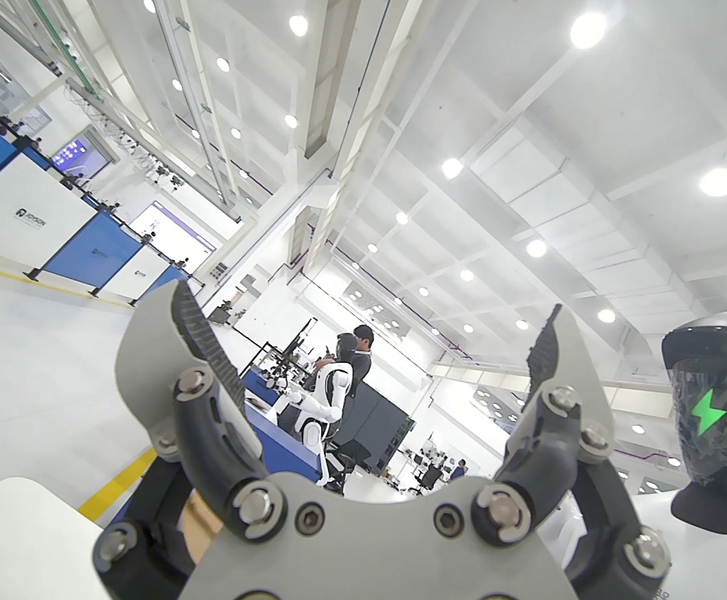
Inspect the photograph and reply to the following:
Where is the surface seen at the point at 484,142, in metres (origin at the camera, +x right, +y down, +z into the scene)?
(1.302, -1.692, 3.384)

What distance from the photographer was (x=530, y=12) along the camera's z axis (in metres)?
2.315

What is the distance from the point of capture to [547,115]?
2893mm

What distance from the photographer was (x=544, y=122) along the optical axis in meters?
2.952

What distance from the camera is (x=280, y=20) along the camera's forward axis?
3354mm

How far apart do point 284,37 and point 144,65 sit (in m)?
3.340

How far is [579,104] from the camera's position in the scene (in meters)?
2.655

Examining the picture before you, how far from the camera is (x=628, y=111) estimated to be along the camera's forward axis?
2452 millimetres

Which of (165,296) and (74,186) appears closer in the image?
(165,296)

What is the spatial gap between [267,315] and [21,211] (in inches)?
154.63

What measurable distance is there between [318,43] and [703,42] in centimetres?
322.4

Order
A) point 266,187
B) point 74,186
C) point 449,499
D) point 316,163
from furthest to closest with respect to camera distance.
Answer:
point 266,187 → point 316,163 → point 74,186 → point 449,499

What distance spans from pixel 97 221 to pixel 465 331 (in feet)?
21.359

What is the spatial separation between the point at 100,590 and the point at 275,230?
5.336 m

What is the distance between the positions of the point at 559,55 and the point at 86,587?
370.4 cm

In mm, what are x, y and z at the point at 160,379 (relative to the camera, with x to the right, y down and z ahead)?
(-52, 20, 84)

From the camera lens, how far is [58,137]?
504.6cm

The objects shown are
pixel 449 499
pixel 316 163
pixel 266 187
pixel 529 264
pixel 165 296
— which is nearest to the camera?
pixel 449 499

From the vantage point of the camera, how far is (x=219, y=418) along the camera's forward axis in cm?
7.8

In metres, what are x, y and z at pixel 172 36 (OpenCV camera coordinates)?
(-2.451, -3.362, 3.978)

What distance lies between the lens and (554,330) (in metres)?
0.099

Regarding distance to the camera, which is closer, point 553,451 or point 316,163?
point 553,451

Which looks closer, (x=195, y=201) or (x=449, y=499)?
(x=449, y=499)
